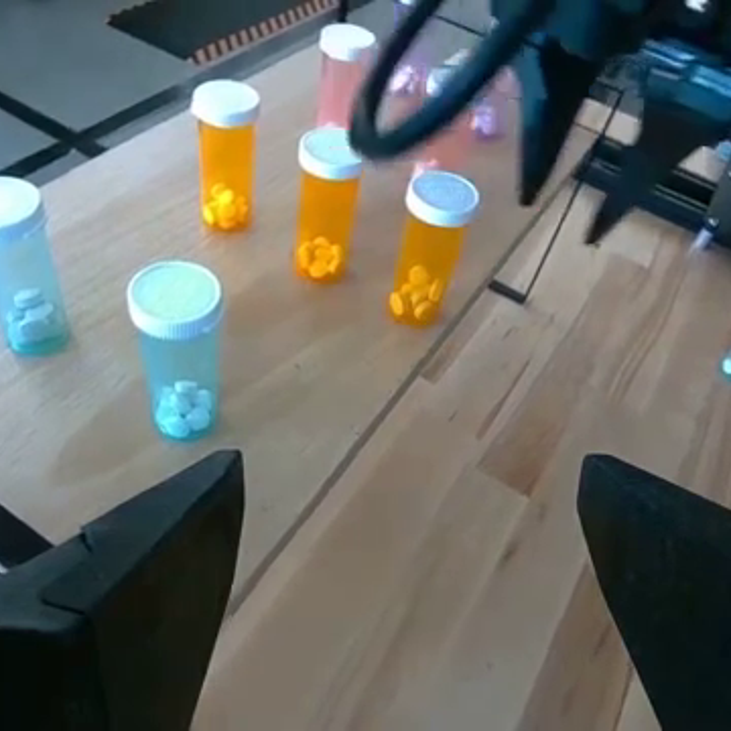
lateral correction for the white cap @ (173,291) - Left: 7 cm
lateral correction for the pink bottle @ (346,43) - Left: 2 cm
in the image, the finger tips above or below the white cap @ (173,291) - Below
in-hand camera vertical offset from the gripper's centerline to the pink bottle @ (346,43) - Up: 10 cm
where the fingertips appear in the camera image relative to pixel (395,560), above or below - Above
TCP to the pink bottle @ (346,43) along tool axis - 26 cm
